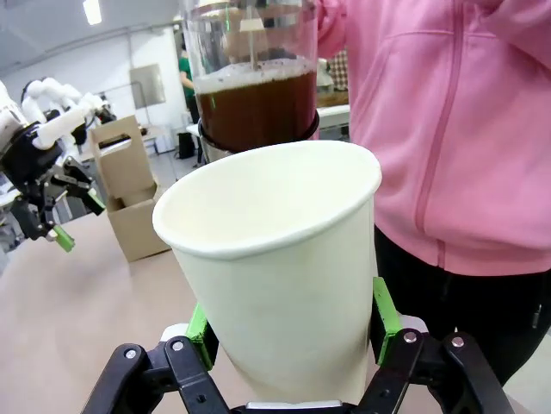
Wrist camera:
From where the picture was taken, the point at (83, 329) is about 0.34 meters away.
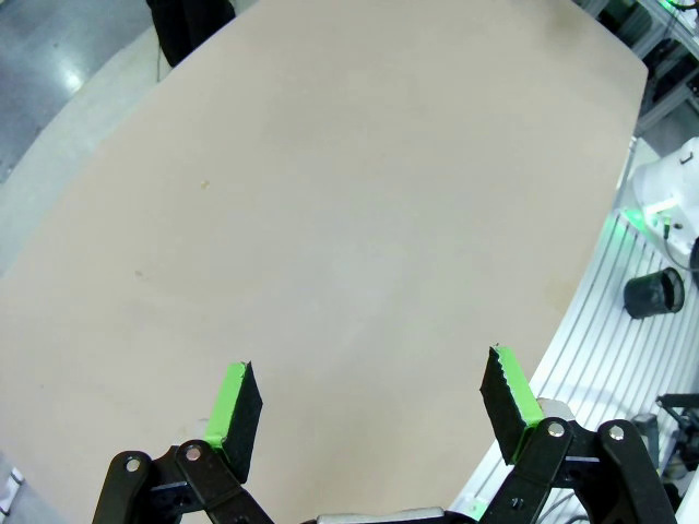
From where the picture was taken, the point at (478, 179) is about 0.47 meters away.
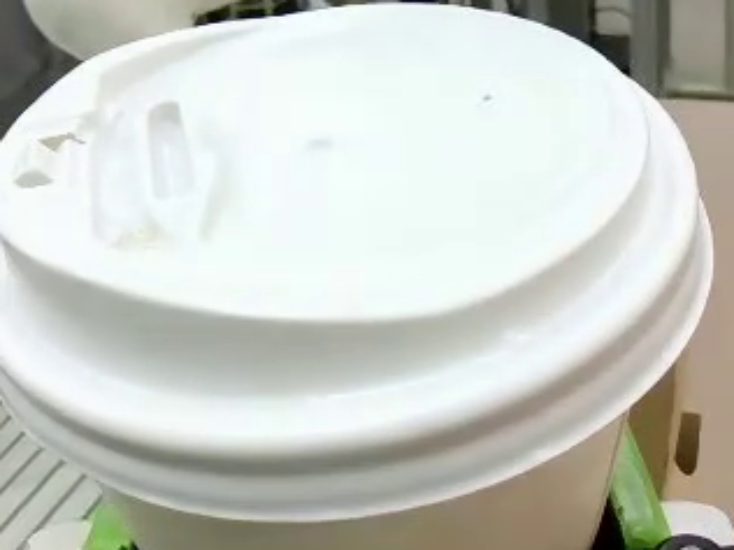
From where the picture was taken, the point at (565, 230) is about 0.07 meters away.
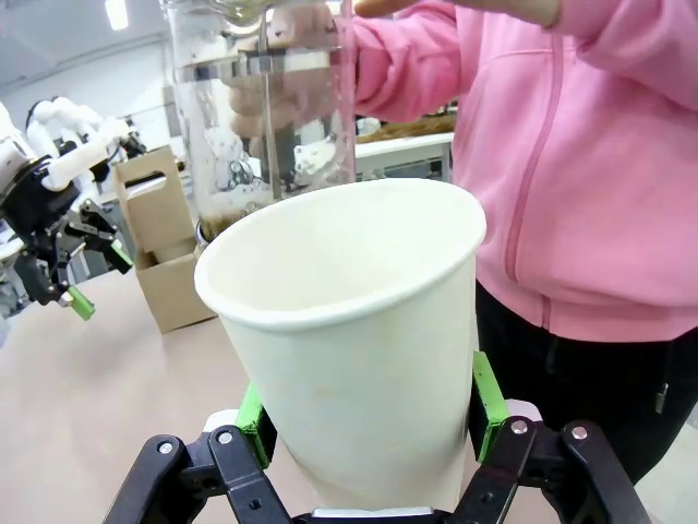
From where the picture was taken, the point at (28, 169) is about 0.30 meters away.
